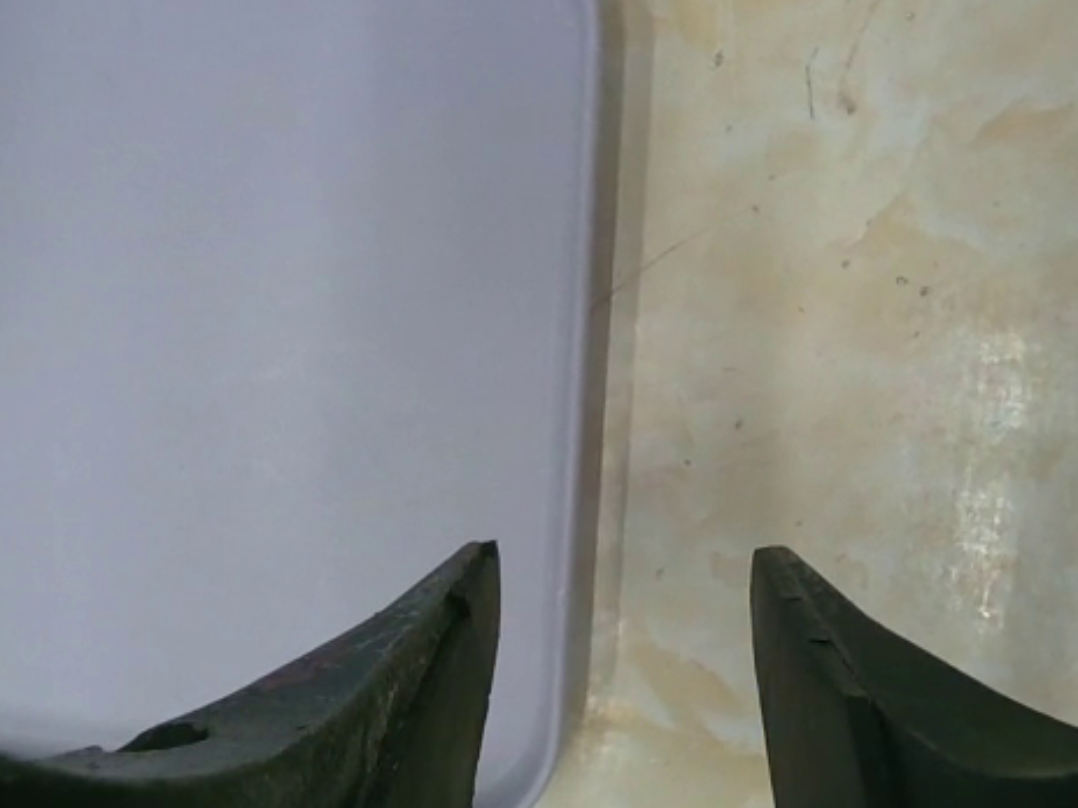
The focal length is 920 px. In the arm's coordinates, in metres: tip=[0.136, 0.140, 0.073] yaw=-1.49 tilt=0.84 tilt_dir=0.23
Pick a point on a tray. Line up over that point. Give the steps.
Tray: at (247, 150)
Where the gripper would land: (678, 525)
Offset right in the image ~ -0.105 m
Offset up in the image ~ 0.090 m
Image right, in the arm's axes = (cos(yaw), sin(yaw)) = (cos(-1.49), sin(-1.49)) = (0.081, -0.997)
Image up, in the arm's axes = (-sin(yaw), cos(yaw)) = (0.997, 0.081)
Move = offset right * image right + offset up * image up = -0.105 * (0.081, -0.997) + 0.090 * (0.997, 0.081) = (0.081, 0.112) m
Target = tip + move = (0.136, 0.140) + (0.081, 0.112) = (0.217, 0.252) m
Length of the move = sqrt(0.081**2 + 0.112**2) = 0.138 m
Lined up already (within 0.02 m)? 0.138 >= 0.02, so no
